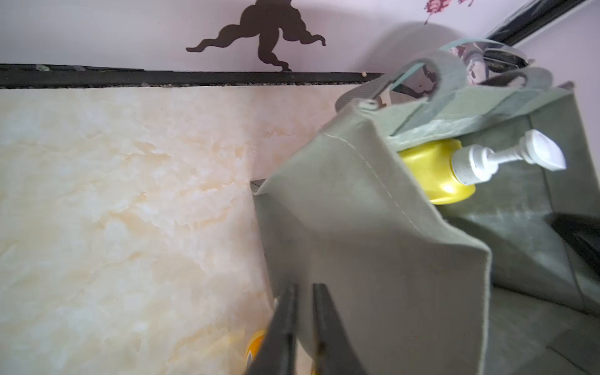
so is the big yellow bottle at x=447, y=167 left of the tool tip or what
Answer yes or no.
no

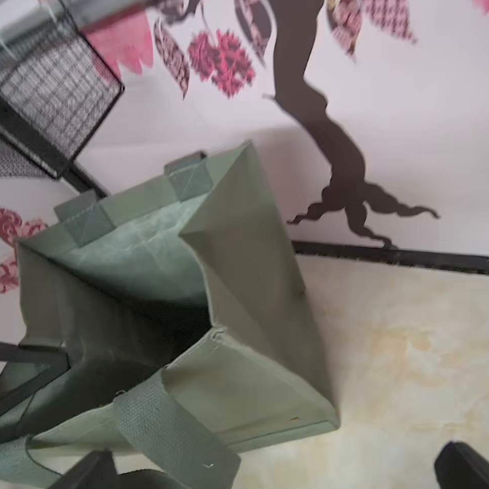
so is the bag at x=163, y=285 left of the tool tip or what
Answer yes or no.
yes

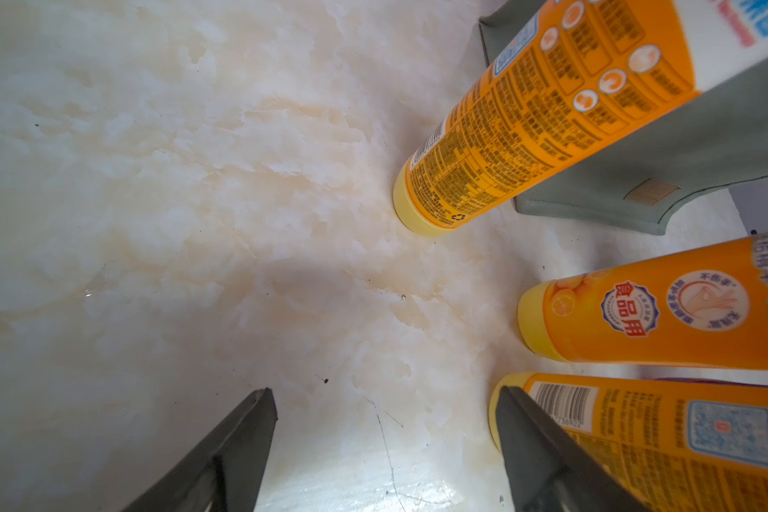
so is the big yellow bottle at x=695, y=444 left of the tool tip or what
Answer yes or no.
no

